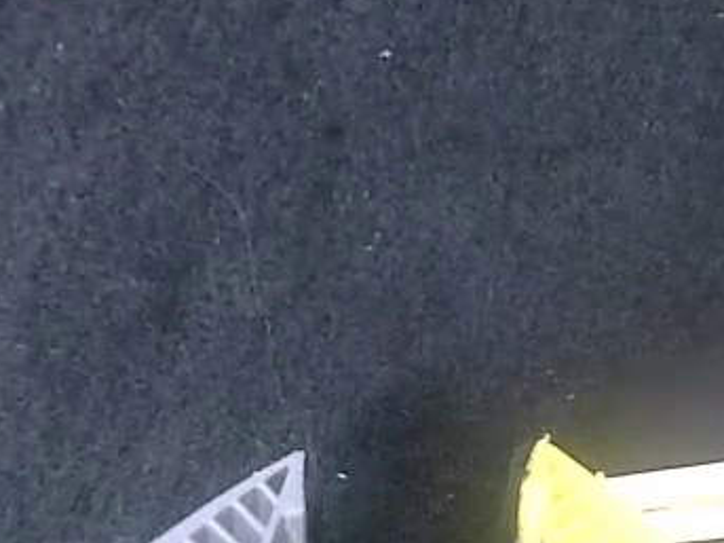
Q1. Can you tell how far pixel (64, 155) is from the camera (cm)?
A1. ~14.2 cm

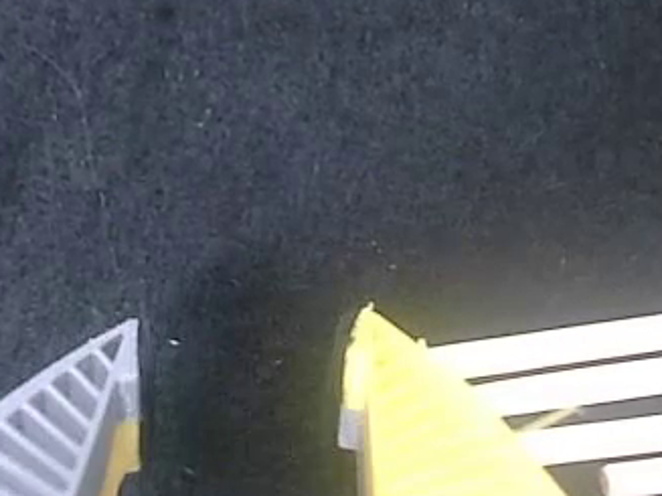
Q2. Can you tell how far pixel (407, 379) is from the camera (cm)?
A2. ~12.7 cm

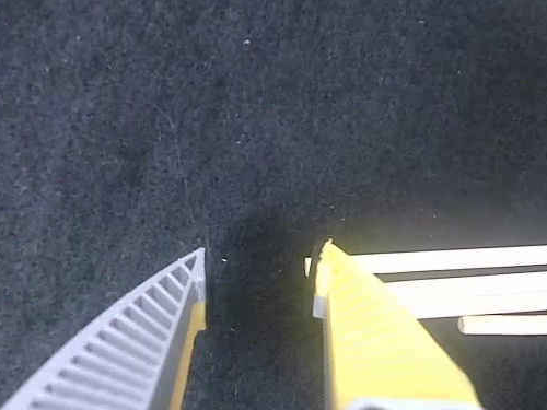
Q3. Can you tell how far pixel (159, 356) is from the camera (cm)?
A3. ~9.2 cm

